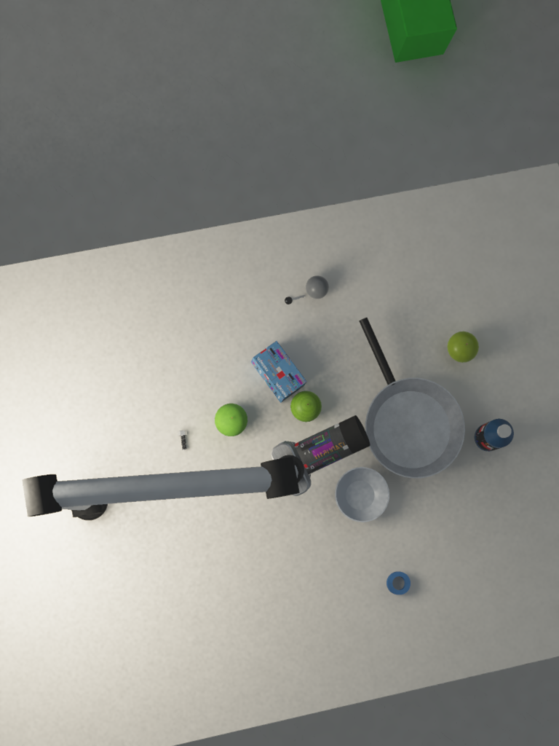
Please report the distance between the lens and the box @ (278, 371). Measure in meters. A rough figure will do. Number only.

3.0

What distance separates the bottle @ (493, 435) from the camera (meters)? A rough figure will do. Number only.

2.9

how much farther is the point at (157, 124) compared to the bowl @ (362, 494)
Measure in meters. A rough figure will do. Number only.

0.8

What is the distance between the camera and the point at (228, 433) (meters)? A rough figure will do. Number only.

3.0

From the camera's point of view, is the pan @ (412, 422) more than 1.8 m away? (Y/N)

Y

